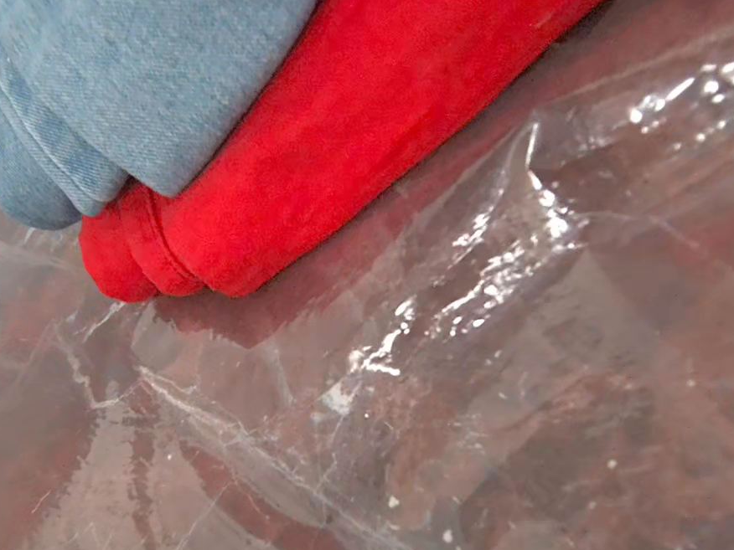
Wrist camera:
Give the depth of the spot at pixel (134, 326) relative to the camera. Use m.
0.218
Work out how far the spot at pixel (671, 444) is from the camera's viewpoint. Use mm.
114
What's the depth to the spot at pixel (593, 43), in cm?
17.1
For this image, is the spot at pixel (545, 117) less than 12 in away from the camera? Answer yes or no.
yes
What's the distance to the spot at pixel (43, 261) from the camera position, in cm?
28.2
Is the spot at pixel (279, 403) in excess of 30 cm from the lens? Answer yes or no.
no
